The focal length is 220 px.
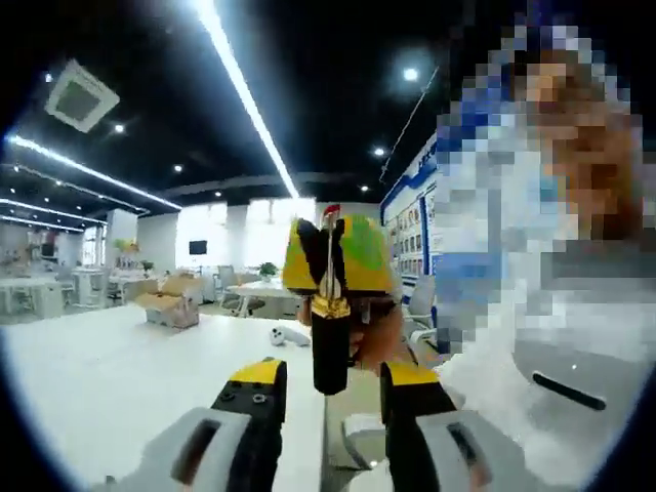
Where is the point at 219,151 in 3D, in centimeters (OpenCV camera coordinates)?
(-187.4, -179.1, 290.8)

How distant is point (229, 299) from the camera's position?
8.265 feet

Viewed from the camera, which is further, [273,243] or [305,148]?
[273,243]

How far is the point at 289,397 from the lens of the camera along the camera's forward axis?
13.30 inches

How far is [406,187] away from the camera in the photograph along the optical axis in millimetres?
3246

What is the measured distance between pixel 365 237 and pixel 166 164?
4.465 m

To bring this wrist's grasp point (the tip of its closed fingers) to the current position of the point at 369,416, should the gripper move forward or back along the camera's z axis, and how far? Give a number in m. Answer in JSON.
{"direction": "forward", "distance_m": 0.163}

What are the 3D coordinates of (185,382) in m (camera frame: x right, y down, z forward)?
(-0.306, 0.256, 0.314)

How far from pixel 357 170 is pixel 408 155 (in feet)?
3.530

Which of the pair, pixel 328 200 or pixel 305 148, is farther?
pixel 328 200

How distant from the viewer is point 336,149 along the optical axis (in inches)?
125.56

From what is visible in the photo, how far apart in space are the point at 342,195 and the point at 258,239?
2.215 m

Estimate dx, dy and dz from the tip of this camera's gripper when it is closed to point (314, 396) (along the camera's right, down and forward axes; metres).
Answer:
(-0.033, 0.207, 0.223)

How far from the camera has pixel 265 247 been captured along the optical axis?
474.3 cm

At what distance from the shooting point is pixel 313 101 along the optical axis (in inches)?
82.20

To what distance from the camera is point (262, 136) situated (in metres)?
2.247

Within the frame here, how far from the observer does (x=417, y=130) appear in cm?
249.0

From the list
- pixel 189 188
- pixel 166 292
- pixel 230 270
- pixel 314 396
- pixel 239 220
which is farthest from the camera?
pixel 239 220

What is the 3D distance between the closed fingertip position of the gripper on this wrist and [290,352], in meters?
0.500

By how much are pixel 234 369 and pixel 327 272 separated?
1.544 feet

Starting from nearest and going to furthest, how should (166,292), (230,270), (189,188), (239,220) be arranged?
(166,292) → (230,270) → (189,188) → (239,220)

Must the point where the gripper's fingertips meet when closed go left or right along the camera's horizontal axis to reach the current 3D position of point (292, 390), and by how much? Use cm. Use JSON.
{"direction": "left", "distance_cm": 7.7}

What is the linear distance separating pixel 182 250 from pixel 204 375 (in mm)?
5531

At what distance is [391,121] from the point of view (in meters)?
2.420

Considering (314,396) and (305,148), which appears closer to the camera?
(314,396)

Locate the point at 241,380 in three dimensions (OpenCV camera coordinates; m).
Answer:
(-0.042, 0.056, 0.082)

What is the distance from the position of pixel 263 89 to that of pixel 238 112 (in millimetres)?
533
